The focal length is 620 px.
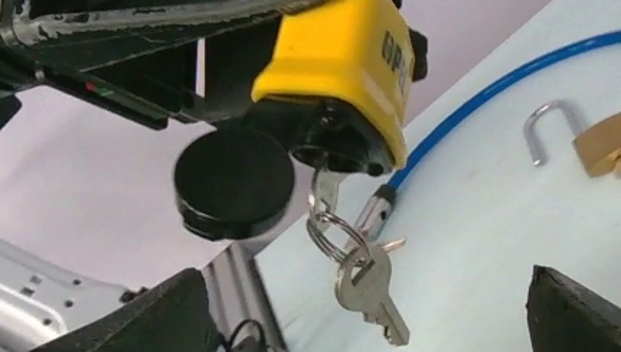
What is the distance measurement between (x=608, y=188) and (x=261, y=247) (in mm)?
440

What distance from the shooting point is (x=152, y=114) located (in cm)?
20.4

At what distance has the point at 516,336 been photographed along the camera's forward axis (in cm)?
41.0

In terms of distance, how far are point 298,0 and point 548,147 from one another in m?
0.446

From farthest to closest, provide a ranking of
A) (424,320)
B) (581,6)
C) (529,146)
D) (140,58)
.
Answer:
1. (581,6)
2. (529,146)
3. (424,320)
4. (140,58)

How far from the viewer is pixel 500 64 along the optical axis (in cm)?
69.1

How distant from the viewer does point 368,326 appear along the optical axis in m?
0.520

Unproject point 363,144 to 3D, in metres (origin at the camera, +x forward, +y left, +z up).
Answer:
(0.143, -0.013, 0.007)

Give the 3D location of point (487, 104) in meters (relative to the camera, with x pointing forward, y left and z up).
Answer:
(0.647, -0.189, 0.075)

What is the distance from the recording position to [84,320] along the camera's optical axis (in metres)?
0.450

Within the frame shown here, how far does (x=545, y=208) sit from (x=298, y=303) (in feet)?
0.856

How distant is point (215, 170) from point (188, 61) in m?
0.116

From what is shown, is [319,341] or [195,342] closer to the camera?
[195,342]

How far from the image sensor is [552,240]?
0.451 m

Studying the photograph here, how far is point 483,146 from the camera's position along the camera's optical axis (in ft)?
1.959

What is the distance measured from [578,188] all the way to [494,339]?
142 mm

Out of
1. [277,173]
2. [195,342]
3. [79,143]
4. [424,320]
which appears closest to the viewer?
[277,173]

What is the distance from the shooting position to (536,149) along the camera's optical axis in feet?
1.766

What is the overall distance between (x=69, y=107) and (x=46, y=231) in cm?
15.3

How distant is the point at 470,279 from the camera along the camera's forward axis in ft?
1.576

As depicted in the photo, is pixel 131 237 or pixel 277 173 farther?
pixel 131 237

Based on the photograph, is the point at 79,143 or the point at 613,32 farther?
the point at 79,143

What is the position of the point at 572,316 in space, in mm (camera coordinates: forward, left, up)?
(110, -49, -26)
